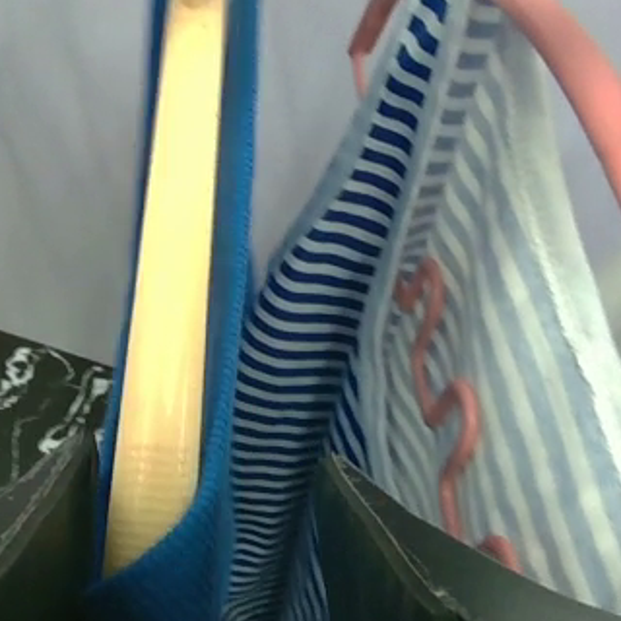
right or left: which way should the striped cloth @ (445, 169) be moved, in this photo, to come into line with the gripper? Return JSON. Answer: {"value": "left"}
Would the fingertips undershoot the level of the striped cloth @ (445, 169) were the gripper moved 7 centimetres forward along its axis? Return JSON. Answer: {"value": true}
